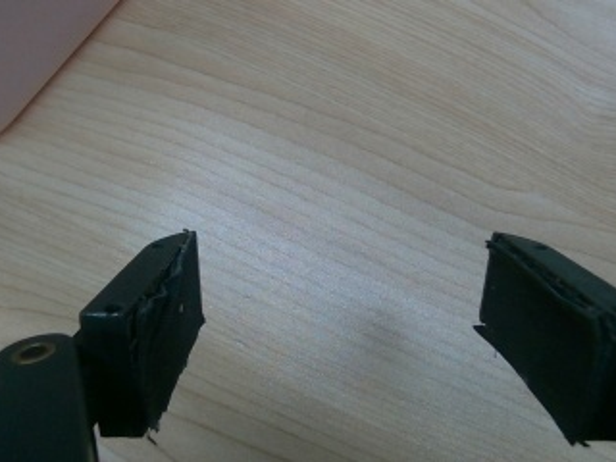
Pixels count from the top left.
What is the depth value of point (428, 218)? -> 0.154 metres
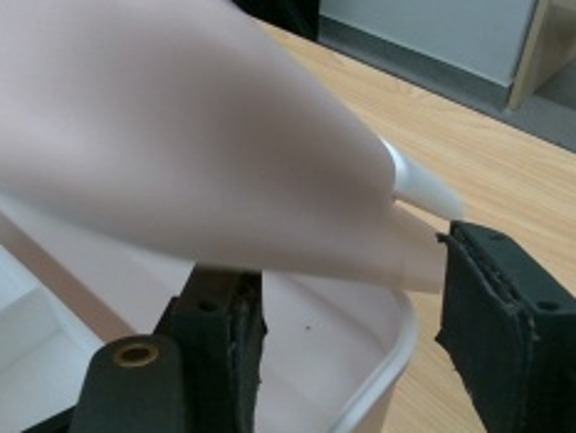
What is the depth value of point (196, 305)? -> 0.077 metres
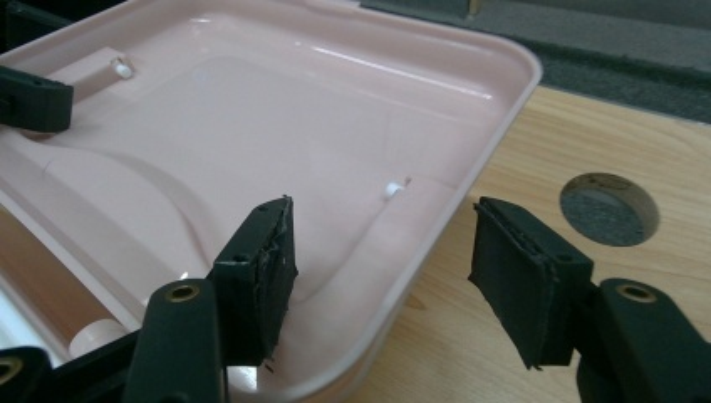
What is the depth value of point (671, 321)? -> 0.056 metres
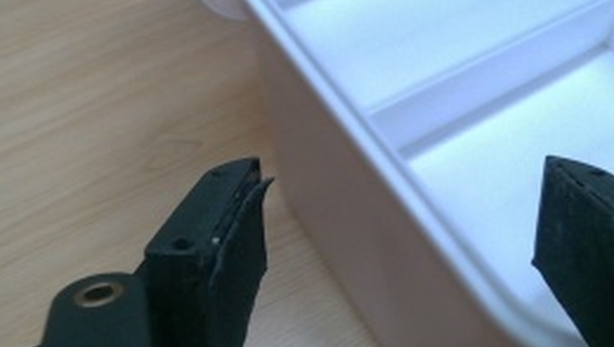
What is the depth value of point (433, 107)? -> 0.184 metres
